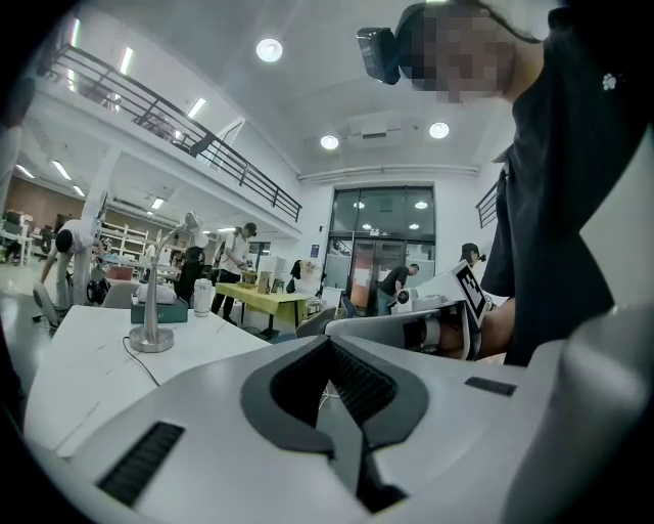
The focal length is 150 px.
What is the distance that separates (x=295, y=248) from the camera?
17.875 feet

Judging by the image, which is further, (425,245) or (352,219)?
(352,219)

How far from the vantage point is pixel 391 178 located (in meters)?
4.508

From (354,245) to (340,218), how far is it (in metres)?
1.121

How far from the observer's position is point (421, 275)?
4.081 m

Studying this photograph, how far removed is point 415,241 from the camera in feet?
14.102

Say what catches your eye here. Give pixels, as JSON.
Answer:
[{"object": "desk lamp", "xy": [154, 308]}, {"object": "thin cable", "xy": [145, 367]}, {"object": "teal box", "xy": [175, 310]}]

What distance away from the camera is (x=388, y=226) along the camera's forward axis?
4678 millimetres

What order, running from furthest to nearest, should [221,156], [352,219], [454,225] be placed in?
[352,219], [454,225], [221,156]

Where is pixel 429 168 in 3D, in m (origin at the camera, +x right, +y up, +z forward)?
(3.175, 2.897, 3.890)

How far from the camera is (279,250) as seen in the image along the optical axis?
18.694ft

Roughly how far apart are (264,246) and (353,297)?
4.019 meters

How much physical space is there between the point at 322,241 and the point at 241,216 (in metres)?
2.571

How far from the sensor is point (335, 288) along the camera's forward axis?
497.9 centimetres

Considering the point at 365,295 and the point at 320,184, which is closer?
the point at 365,295

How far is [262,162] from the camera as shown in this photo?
3877 mm

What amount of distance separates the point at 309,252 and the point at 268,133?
398.6 cm

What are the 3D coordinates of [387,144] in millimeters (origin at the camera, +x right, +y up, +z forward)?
(1816, 3511, 3857)
